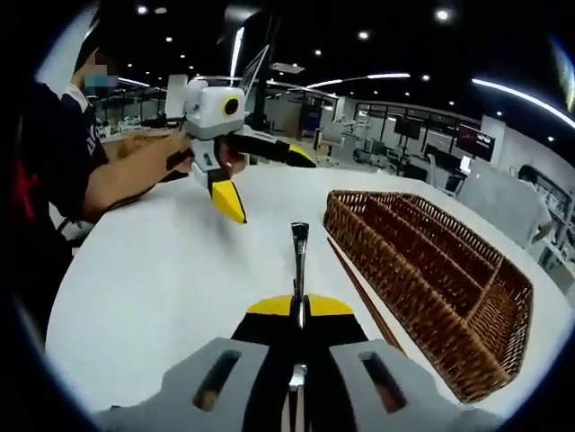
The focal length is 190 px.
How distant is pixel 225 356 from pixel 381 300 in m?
0.175

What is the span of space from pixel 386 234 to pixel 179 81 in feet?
21.555

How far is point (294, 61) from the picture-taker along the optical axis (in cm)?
405.3

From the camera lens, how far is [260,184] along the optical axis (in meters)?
0.413

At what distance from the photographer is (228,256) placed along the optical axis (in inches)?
7.99

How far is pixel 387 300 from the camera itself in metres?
0.165

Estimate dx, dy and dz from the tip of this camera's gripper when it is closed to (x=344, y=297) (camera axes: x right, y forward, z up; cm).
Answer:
(3.8, 5.0, -3.6)

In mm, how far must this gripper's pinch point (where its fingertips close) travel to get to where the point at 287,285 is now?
63

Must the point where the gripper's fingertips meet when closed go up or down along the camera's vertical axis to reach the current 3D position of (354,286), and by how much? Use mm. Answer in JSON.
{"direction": "down", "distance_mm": 30}

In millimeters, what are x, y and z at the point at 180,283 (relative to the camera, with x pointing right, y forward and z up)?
(-117, 153, -73)

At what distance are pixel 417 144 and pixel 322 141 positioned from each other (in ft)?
9.367

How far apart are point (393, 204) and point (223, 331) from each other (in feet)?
1.161

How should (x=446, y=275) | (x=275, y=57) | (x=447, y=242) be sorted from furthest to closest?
(x=275, y=57) > (x=447, y=242) > (x=446, y=275)

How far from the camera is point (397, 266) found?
6.22 inches

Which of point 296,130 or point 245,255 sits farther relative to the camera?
point 296,130

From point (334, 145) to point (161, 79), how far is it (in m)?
5.724

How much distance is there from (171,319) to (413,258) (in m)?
0.290

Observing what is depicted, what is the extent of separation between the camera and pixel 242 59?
377.0cm

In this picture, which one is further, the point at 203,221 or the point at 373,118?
the point at 373,118

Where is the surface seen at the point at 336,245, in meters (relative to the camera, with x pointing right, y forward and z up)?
(0.055, 0.257, -0.050)

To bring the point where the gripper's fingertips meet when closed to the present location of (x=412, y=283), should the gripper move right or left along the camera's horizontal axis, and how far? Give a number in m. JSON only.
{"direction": "right", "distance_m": 0.093}

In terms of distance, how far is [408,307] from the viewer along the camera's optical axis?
5.48 inches

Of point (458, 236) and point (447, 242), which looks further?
point (458, 236)

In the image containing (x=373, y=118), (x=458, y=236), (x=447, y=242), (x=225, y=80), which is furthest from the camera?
(x=373, y=118)

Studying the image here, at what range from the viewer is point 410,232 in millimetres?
230

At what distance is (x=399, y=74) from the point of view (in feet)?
10.522

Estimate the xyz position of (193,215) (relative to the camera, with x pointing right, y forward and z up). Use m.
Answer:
(-0.160, 0.262, -0.010)
